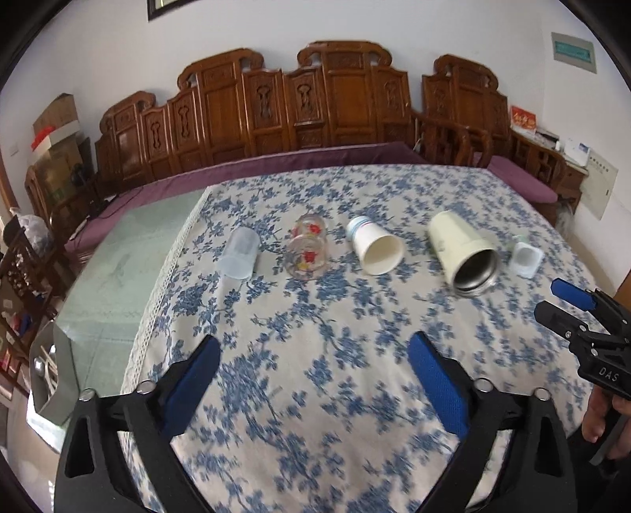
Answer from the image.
From where this photo was taken, how far away is the carved wooden bench seen at (x=316, y=118)? Measure in mm. Just the number. -> 1135
How far is the frosted plastic cup seen at (x=239, y=255) located from the white paper cup seen at (x=376, y=247)? Measure in mm. Just the number. -> 206
From the viewpoint of this shot, is the cream steel-lined tumbler seen at (x=462, y=253) under 500 mm away? (Y/N) -> Y
how far is it the cream steel-lined tumbler seen at (x=462, y=253) to the carved wooden bench seen at (x=316, y=118)
Measure in mm. Just the number. -> 1176
which one is more distant pixel (x=291, y=378) or the frosted plastic cup seen at (x=239, y=255) -> frosted plastic cup seen at (x=239, y=255)
Pick the nearer of pixel (x=258, y=201) and the blue-flowered tablecloth seen at (x=316, y=355). -> blue-flowered tablecloth seen at (x=316, y=355)
Give the 3D distance separating pixel (x=251, y=467) and the blue-flowered tablecloth seen at (x=316, y=355). Measure in mm. Just the number. -> 158
